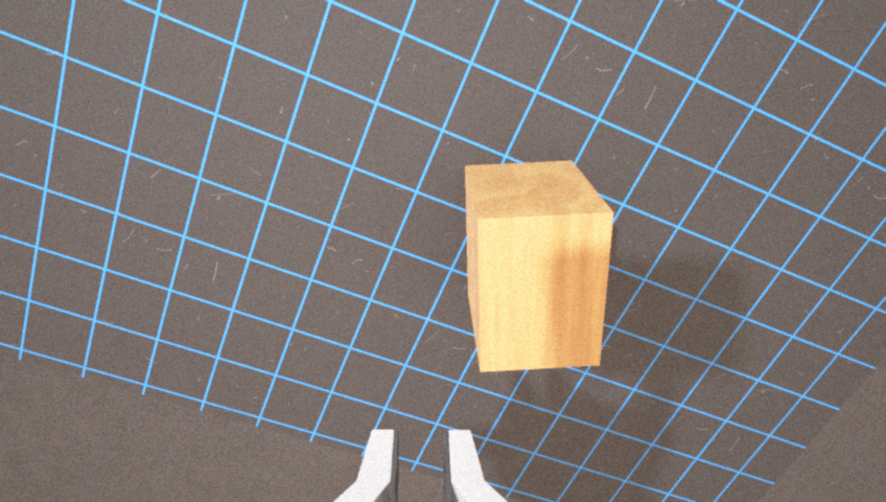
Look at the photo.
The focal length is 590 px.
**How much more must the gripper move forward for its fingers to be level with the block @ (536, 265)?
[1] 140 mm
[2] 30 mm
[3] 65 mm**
1

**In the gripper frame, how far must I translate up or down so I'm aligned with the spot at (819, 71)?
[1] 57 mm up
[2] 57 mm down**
1

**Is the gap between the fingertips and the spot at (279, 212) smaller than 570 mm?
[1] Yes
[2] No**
1

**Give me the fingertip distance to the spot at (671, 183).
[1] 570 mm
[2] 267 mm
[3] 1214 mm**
2

